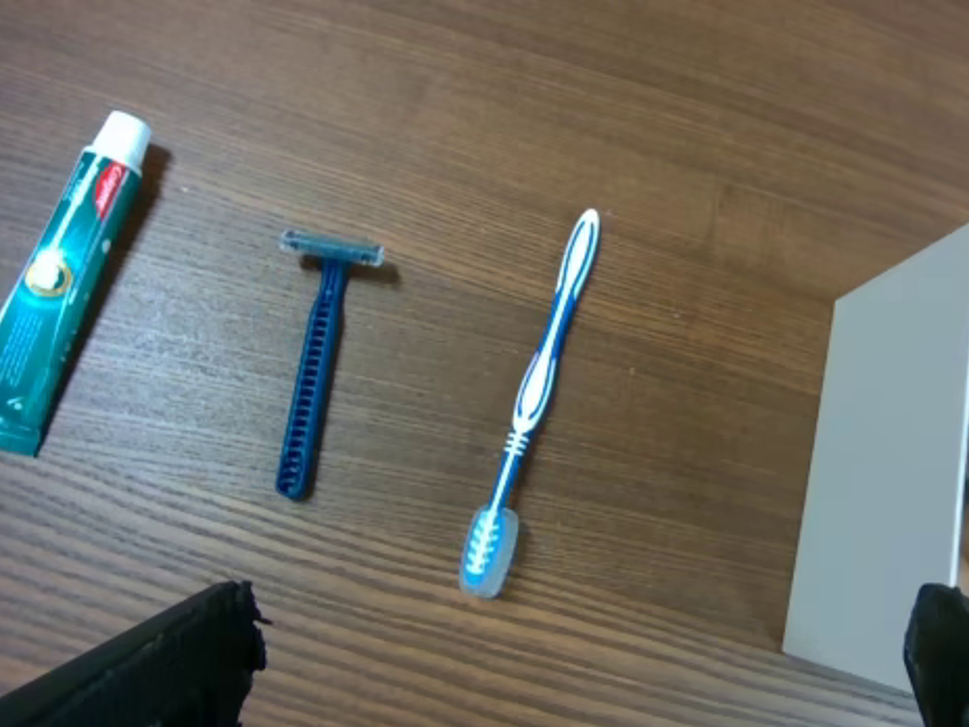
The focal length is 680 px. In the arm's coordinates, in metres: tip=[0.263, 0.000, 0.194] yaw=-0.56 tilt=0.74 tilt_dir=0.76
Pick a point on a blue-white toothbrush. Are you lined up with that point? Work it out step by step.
Blue-white toothbrush: pixel (489, 546)
Going straight down, the gripper lands at: (481, 575)
Gap right in the picture ≈ 0.003 m
Gap up in the picture ≈ 0.011 m
Picture right, in the arm's axes = (cos(yaw), sin(yaw)) = (cos(-0.56), sin(-0.56)) = (0.847, -0.531)
Picture up, in the arm's axes = (-sin(yaw), cos(yaw)) = (0.531, 0.847)
Move = gap right × picture right + gap up × picture up = 0.003 × (0.847, -0.531) + 0.011 × (0.531, 0.847) = (0.008, 0.008) m
Target = tip + move = (0.263, 0.000) + (0.008, 0.008) = (0.271, 0.008) m
Distance to move = √(0.008² + 0.008²) = 0.011 m
Lined up (within 0.02 m)? 0.011 < 0.02, so yes
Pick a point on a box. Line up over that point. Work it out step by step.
Box: pixel (880, 535)
Going straight down, the gripper lands at: (481, 575)
Gap right in the picture ≈ 0.153 m
Gap up in the picture ≈ 0.017 m
Picture right, in the arm's axes = (cos(yaw), sin(yaw)) = (cos(-0.56), sin(-0.56)) = (0.847, -0.531)
Picture up, in the arm's axes = (-sin(yaw), cos(yaw)) = (0.531, 0.847)
Move = gap right × picture right + gap up × picture up = 0.153 × (0.847, -0.531) + 0.017 × (0.531, 0.847) = (0.139, -0.067) m
Target = tip + move = (0.263, 0.000) + (0.139, -0.067) = (0.402, -0.067) m
Distance to move = √(0.139² + (-0.067)²) = 0.154 m
Lined up to begin with (within 0.02 m)? 0.154 ≥ 0.02, so no
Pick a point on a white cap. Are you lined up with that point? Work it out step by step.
White cap: pixel (122, 136)
Going straight down, the gripper lands at: (481, 575)
Gap right in the picture ≈ -0.158 m
Gap up in the picture ≈ 0.175 m
Picture right, in the arm's axes = (cos(yaw), sin(yaw)) = (cos(-0.56), sin(-0.56)) = (0.847, -0.531)
Picture up, in the arm's axes = (-sin(yaw), cos(yaw)) = (0.531, 0.847)
Move = gap right × picture right + gap up × picture up = -0.158 × (0.847, -0.531) + 0.175 × (0.531, 0.847) = (-0.041, 0.232) m
Target = tip + move = (0.263, 0.000) + (-0.041, 0.232) = (0.222, 0.232) m
Distance to move = √((-0.041)² + 0.232²) = 0.236 m
Lined up (within 0.02 m)? 0.236 ≥ 0.02, so no
